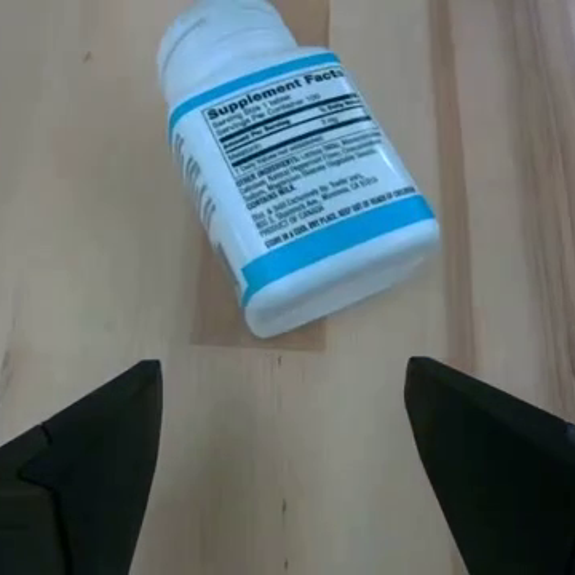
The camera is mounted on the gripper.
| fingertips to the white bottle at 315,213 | 0.037 m. |
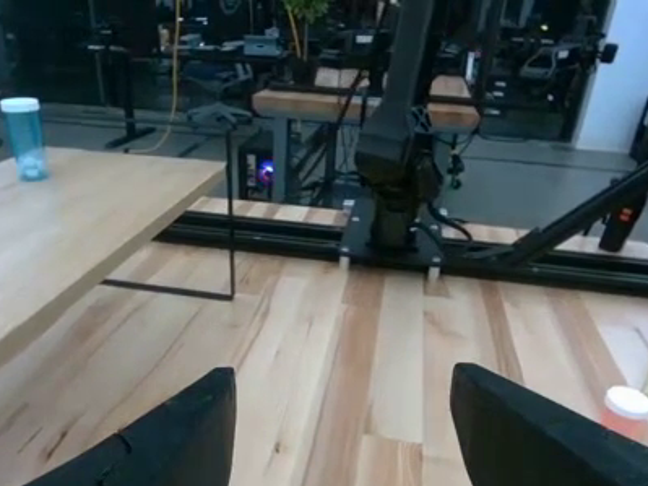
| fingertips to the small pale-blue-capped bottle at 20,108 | 0.403 m. |
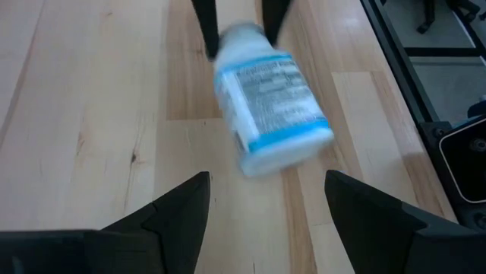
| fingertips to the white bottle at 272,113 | 0.037 m. |
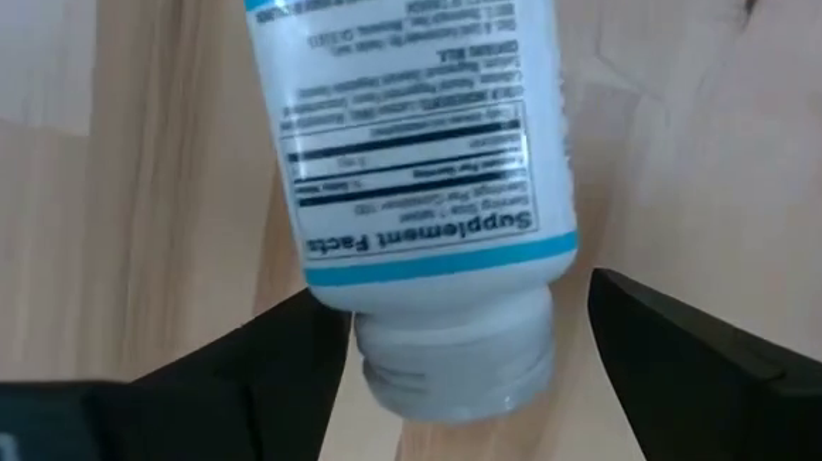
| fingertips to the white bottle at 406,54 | 0.062 m. |
